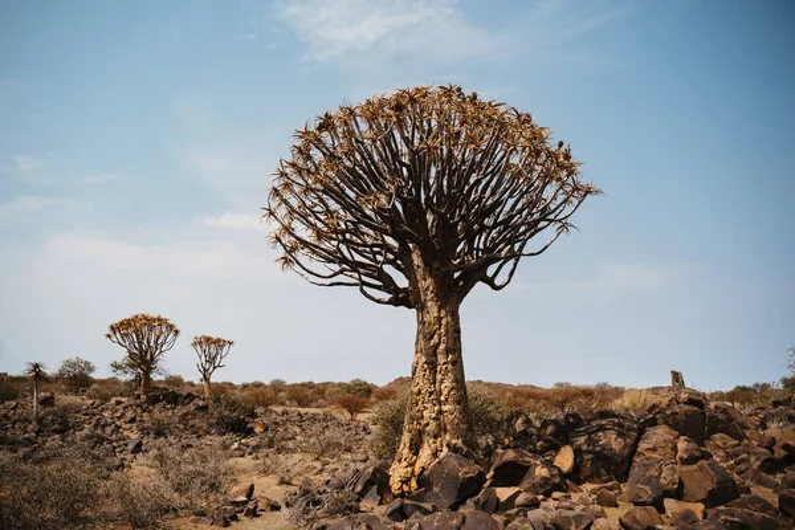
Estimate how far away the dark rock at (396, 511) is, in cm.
727.0
